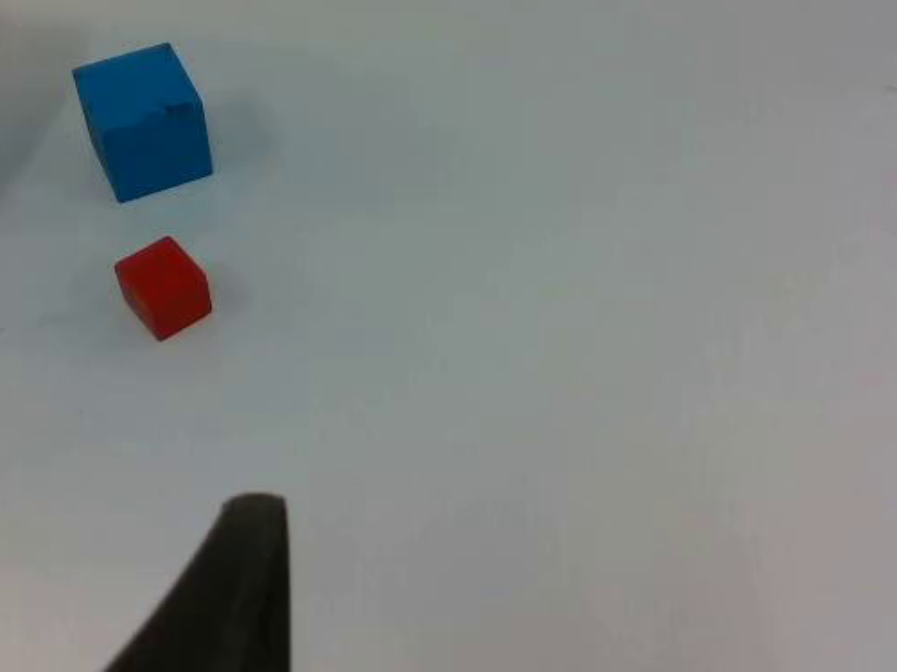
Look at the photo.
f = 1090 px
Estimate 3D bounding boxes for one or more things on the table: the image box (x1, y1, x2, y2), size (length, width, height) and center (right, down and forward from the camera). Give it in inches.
1. red cube: [115, 237, 212, 340]; [1.3, 1.2, 1.1]; [-4.9, -0.7, 18.3] in
2. blue cube: [74, 43, 212, 202]; [2.1, 1.8, 2.0]; [-5.8, -3.9, 20.1] in

